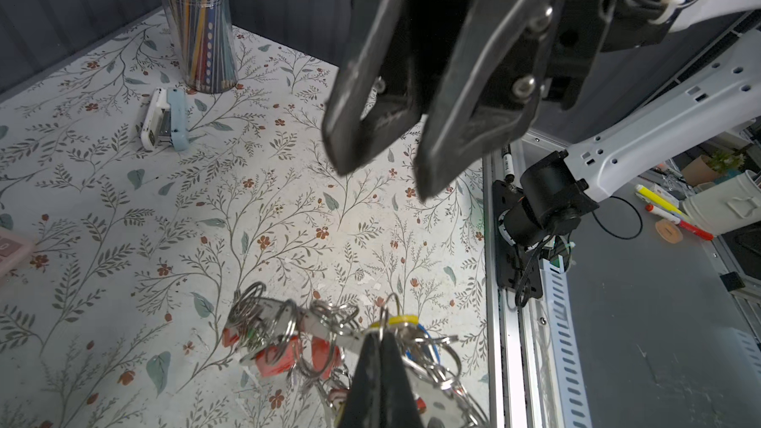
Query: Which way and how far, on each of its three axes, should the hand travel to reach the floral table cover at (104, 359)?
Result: Left 25 cm, down 16 cm, forward 11 cm
